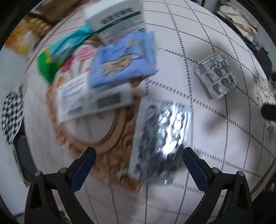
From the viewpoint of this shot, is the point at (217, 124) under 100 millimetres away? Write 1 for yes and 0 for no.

0

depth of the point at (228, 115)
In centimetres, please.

Close to 18.8 centimetres.

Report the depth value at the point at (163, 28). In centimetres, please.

It's 23.1 centimetres away.

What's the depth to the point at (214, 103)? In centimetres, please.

Around 19.8 centimetres.

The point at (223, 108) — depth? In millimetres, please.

Depth: 192 millimetres.

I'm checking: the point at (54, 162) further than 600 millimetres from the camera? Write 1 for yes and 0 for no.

0

